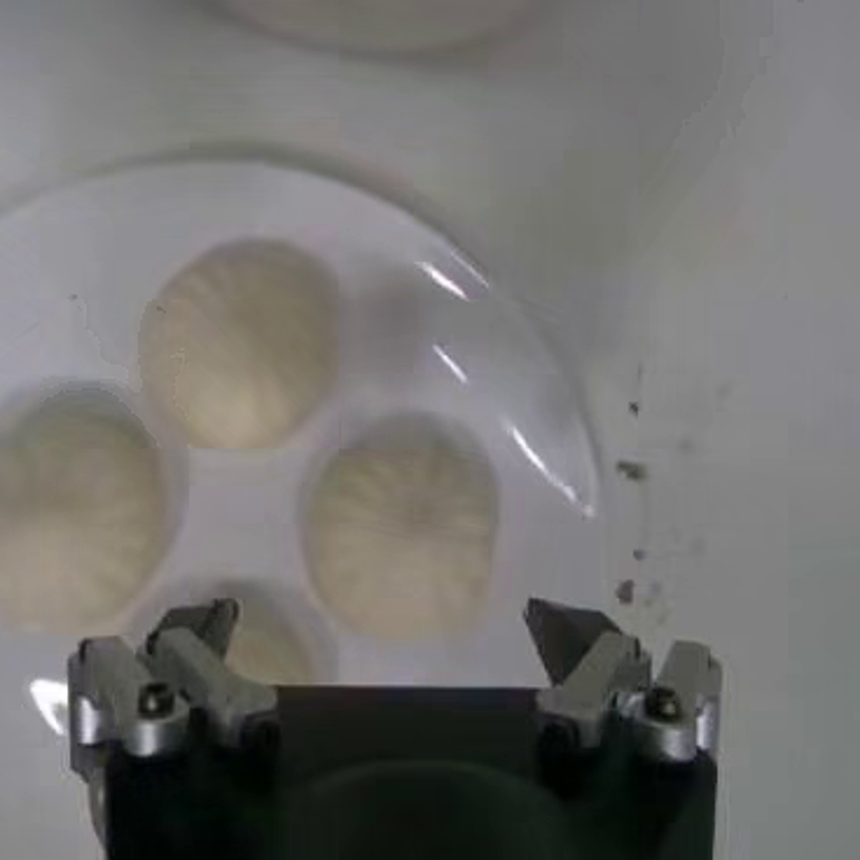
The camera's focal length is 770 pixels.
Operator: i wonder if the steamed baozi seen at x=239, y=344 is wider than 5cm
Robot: Yes
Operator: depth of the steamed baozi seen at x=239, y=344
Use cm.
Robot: 32.2cm
